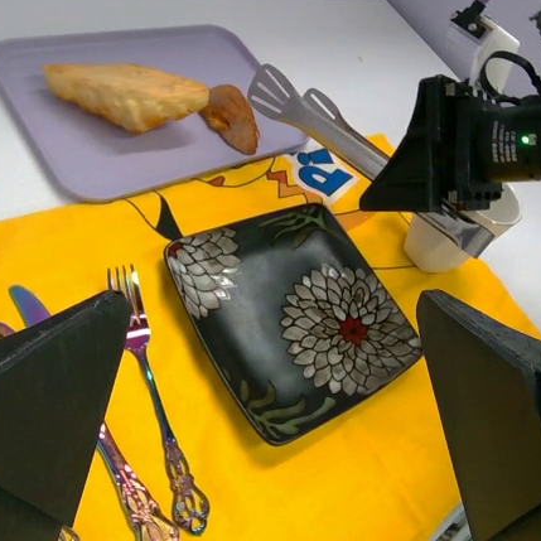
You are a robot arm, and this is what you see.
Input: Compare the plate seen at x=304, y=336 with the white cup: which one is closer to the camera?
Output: I'd say the plate.
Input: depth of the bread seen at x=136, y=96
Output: The bread seen at x=136, y=96 sits about 464 mm away.
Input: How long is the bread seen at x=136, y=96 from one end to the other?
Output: around 142 mm
